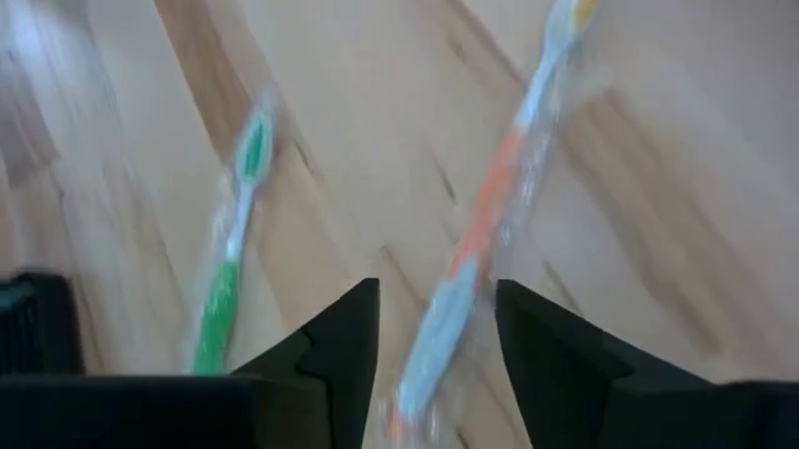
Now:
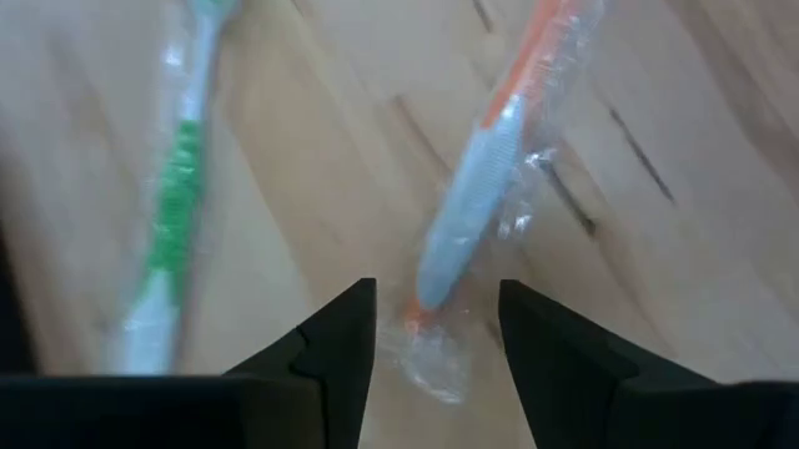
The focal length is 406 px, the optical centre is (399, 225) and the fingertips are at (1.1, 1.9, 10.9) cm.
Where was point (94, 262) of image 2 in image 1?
[148, 360]
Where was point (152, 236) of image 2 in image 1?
[196, 351]
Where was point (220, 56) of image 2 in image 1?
[253, 213]
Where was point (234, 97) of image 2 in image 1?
[263, 245]
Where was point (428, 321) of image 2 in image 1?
[408, 433]
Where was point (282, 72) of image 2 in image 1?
[300, 226]
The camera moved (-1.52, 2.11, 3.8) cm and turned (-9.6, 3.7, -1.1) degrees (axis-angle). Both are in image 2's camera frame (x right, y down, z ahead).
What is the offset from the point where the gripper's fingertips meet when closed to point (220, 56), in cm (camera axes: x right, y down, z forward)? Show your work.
In image 1: (253, 213)
Lens distortion: small
Without the rotation = (253, 213) rotated by (9.6, -3.7, 1.1) degrees = (220, 139)
Shift in y = 139 − 56 = 83 px
Pixels from centre = 139 − 225 = -86 px
Depth = (focal length × move down − pixels from centre × move ahead) / shift = (406 × 2.11 − (-86) × 3.8) / 83 = (856.66 − (-326.8)) / 83 = 1183.46 / 83 = 14.3 cm
Right of the camera = (x − centre x) × depth / focal length = (220 − 399) × 14.3 / 406 = -6.3 cm
Down from the camera = (y − centre y) × depth / focal length = (56 − 225) × 14.3 / 406 = -6.0 cm
From the fingertips = (right, down, depth) − fingertips = (-6.3, -6.0, 14.3) − (1.1, 1.9, 10.9) = (-7.4, -7.9, 3.4) cm
Between the fingers? no
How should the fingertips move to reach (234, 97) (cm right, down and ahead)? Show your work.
In image 1: (263, 245)
Lens distortion: small
Without the rotation = (263, 245) rotated by (9.6, -3.7, 1.1) degrees = (232, 173)
Shift in y = 173 − 97 = 76 px
Pixels from centre = 173 − 225 = -52 px
Depth = (focal length × move down − pixels from centre × move ahead) / shift = (406 × 2.11 − (-52) × 3.8) / 76 = (856.66 − (-197.6)) / 76 = 1054.26 / 76 = 13.9 cm
Right of the camera = (x − centre x) × depth / focal length = (234 − 399) × 13.9 / 406 = -5.6 cm
Down from the camera = (y − centre y) × depth / focal length = (97 − 225) × 13.9 / 406 = -4.4 cm
From the fingertips = (right, down, depth) − fingertips = (-5.6, -4.4, 13.9) − (1.1, 1.9, 10.9) = (-6.7, -6.3, 3.0) cm
Between the fingers? no
